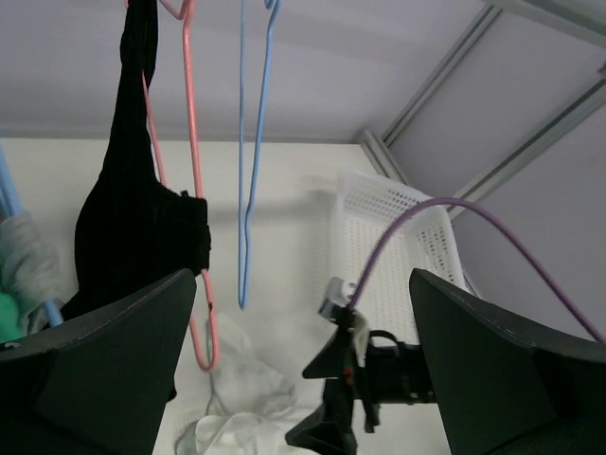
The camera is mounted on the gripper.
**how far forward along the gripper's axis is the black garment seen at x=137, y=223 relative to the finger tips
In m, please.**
0.163 m.

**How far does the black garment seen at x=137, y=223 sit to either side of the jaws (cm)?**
Left: 16.8 cm.

